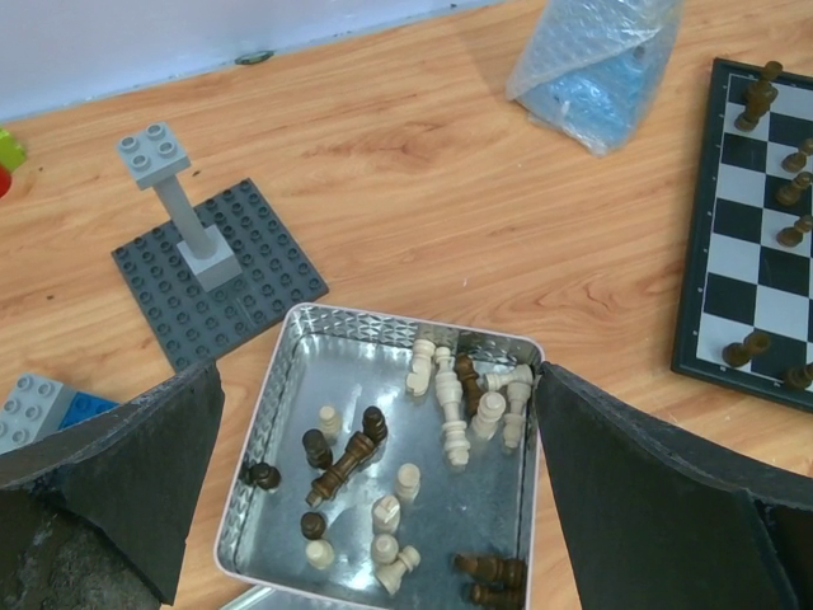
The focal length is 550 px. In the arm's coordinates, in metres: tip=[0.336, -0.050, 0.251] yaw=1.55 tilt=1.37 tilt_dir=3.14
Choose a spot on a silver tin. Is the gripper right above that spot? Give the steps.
Silver tin: at (267, 420)
Spot straight below the gripper: (400, 500)
Error right in the image ≈ -0.087 m
Error up in the image ≈ 0.050 m
Image right, in the arm's axes = (cos(yaw), sin(yaw)) = (cos(1.55), sin(1.55)) = (0.021, 1.000)
Image up, in the arm's axes = (-sin(yaw), cos(yaw)) = (-1.000, 0.021)
Move = error right × image right + error up × image up = -0.087 × (0.021, 1.000) + 0.050 × (-1.000, 0.021) = (-0.052, -0.086) m
Goal = tip + move = (0.336, -0.050) + (-0.052, -0.086) = (0.284, -0.136) m
Length of the move = √((-0.052)² + (-0.086)²) = 0.100 m
Lined up (within 0.02 m)? 0.100 ≥ 0.02, so no
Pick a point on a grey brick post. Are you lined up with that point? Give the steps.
Grey brick post: at (216, 267)
Spot straight below the gripper: (400, 500)
Error right in the image ≈ -0.132 m
Error up in the image ≈ 0.158 m
Image right, in the arm's axes = (cos(yaw), sin(yaw)) = (cos(1.55), sin(1.55)) = (0.021, 1.000)
Image up, in the arm's axes = (-sin(yaw), cos(yaw)) = (-1.000, 0.021)
Move = error right × image right + error up × image up = -0.132 × (0.021, 1.000) + 0.158 × (-1.000, 0.021) = (-0.161, -0.129) m
Goal = tip + move = (0.336, -0.050) + (-0.161, -0.129) = (0.175, -0.179) m
Length of the move = √((-0.161)² + (-0.129)²) = 0.206 m
Lined up (within 0.02 m)? 0.206 ≥ 0.02, so no
